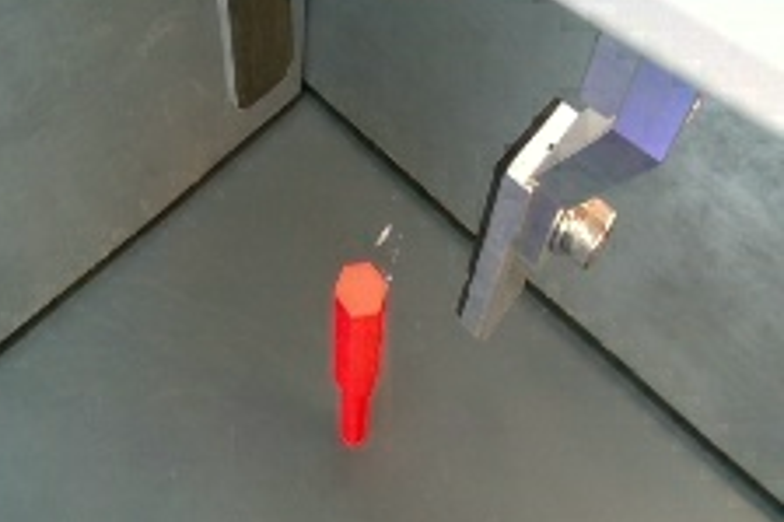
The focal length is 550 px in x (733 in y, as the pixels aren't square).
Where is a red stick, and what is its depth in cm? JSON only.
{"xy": [355, 348], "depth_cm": 23.9}
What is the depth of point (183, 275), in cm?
36.2
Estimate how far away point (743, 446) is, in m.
0.29
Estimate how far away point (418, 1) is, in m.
0.37
